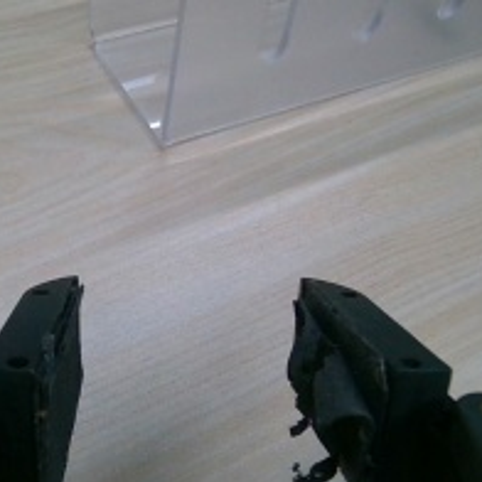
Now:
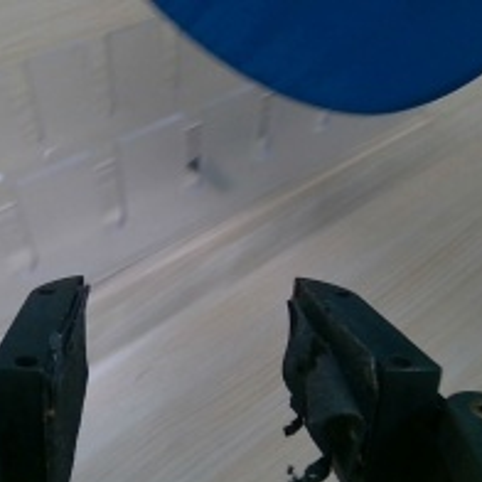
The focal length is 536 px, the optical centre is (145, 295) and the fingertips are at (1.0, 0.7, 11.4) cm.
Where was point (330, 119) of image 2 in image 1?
out of view
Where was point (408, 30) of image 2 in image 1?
out of view
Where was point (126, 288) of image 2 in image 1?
[344, 115]
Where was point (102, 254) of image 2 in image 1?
[338, 67]
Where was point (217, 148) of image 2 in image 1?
out of view
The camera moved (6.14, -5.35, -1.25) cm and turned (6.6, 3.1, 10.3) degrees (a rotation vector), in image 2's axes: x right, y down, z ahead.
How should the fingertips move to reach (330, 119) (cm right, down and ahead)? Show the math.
In image 1: out of view, so can't triangulate
Depth by eye ≈ 25.4 cm
Right of the camera = (x - centre x) * depth / focal length = (330 - 145) * 25.4 / 536 = 8.8 cm
Down from the camera = (y - centre y) * depth / focal length = (119 - 295) * 25.4 / 536 = -8.3 cm
Offset = (right, down, depth) - fingertips = (8.8, -8.3, 25.4) - (1.0, 0.7, 11.4) = (7.8, -9.0, 14.0) cm
If I closed now, would that point be between the fingertips? no
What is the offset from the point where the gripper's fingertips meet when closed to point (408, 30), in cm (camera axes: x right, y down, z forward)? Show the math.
In image 1: out of view, so can't triangulate
Depth by eye ≈ 17.2 cm
Right of the camera = (x - centre x) * depth / focal length = (408 - 145) * 17.2 / 536 = 8.4 cm
Down from the camera = (y - centre y) * depth / focal length = (30 - 295) * 17.2 / 536 = -8.5 cm
Offset = (right, down, depth) - fingertips = (8.4, -8.5, 17.2) - (1.0, 0.7, 11.4) = (7.4, -9.2, 5.8) cm
If I closed now, would that point be between the fingertips? no
